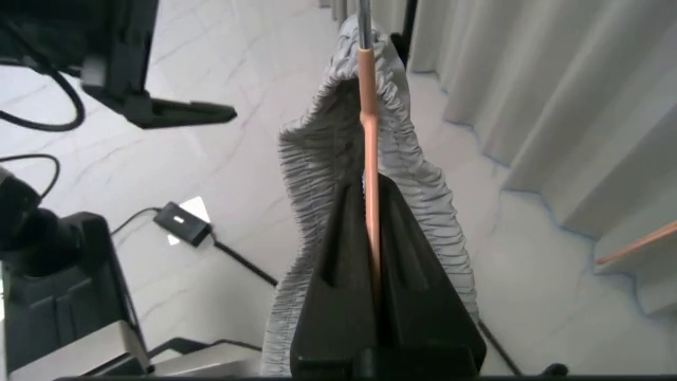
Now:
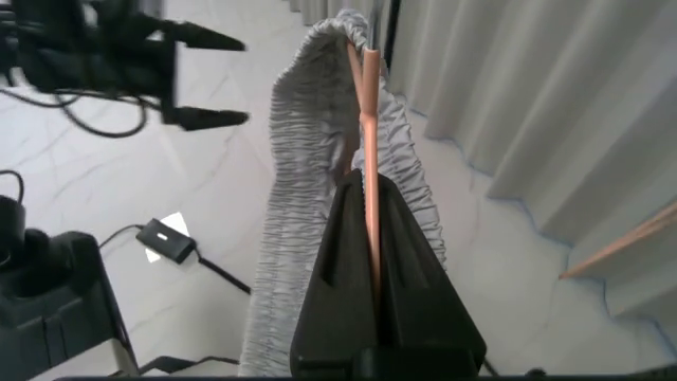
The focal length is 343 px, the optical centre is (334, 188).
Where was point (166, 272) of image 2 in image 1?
[182, 255]
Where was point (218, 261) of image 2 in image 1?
[233, 246]
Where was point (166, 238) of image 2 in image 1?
[182, 221]
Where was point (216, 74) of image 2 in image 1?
[233, 57]
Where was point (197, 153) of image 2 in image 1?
[214, 137]
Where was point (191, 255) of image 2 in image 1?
[207, 239]
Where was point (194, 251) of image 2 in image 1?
[209, 235]
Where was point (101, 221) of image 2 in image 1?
[120, 203]
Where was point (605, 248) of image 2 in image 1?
[639, 241]
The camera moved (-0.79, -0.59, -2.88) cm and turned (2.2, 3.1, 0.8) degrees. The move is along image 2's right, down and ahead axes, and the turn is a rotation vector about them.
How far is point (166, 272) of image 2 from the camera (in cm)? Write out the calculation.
Same point in image 1: (182, 255)
Lens distortion: small
Corrected for the turn = (182, 255) rotated by (-2.2, -3.1, -0.8) degrees = (159, 273)
Parallax in x = 159 - 166 = -7 px, too small to triangulate
Depth by eye ~ 122.7 cm
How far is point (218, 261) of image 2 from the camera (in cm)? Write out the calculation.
Same point in image 1: (233, 246)
Lens distortion: small
Corrected for the turn = (233, 246) rotated by (-2.2, -3.1, -0.8) degrees = (213, 262)
Parallax in x = 213 - 218 = -5 px, too small to triangulate
Depth by eye ~ 126.1 cm
